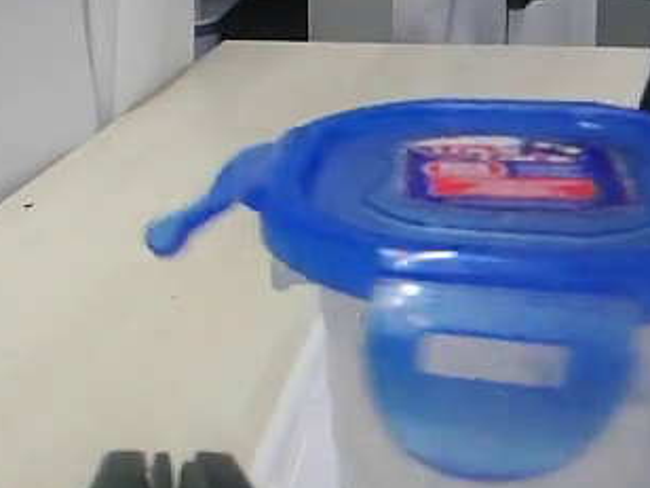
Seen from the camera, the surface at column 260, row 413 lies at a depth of 42 cm.
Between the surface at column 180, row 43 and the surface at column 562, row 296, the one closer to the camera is the surface at column 562, row 296.
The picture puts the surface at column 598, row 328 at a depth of 16 cm.
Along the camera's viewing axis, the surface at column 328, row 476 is 38 cm out.
